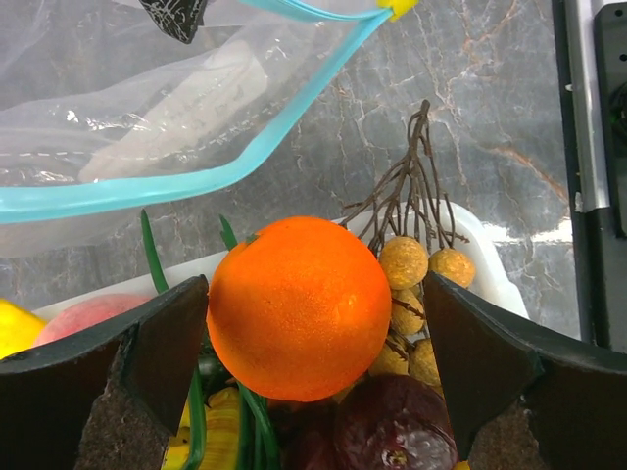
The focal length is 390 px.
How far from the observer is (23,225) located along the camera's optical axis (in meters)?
0.382

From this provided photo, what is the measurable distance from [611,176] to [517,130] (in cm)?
8.2

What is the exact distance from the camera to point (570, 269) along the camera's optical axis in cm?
31.0

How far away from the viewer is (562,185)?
0.318 meters

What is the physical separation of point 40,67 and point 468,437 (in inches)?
19.93

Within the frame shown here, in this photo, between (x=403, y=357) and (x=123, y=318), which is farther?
(x=403, y=357)

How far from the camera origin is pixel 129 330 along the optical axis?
9.1cm

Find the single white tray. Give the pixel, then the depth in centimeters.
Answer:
[490,258], 21.8 centimeters

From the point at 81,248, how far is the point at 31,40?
0.237 metres

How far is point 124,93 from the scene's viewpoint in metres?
0.383

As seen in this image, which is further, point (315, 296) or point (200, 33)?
point (200, 33)

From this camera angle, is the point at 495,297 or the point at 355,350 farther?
the point at 495,297

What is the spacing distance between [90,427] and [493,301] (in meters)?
0.202

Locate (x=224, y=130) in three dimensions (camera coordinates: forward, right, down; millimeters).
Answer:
(359, -88, -99)

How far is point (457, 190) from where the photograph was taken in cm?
32.9

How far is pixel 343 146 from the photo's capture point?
1.139 feet

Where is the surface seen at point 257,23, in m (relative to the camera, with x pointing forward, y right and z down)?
(0.368, -0.060, -0.206)

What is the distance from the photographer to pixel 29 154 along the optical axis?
37.3cm
